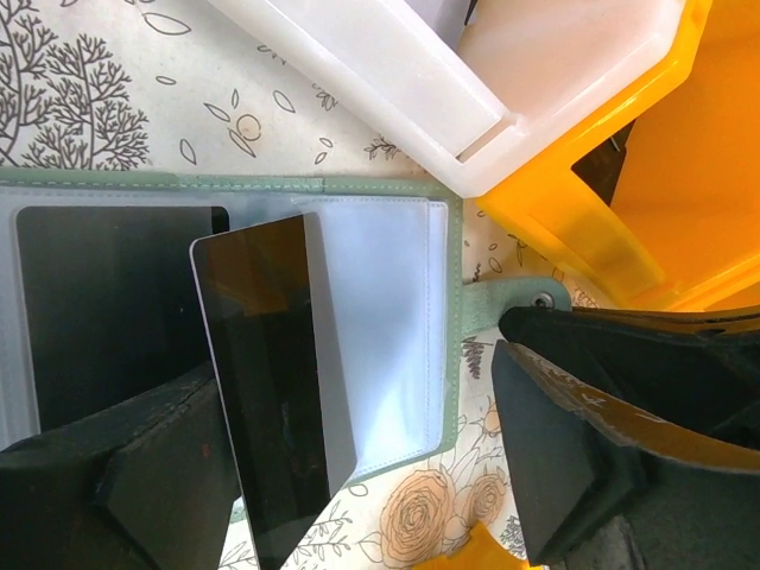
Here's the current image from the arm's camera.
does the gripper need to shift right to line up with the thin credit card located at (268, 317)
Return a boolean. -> false
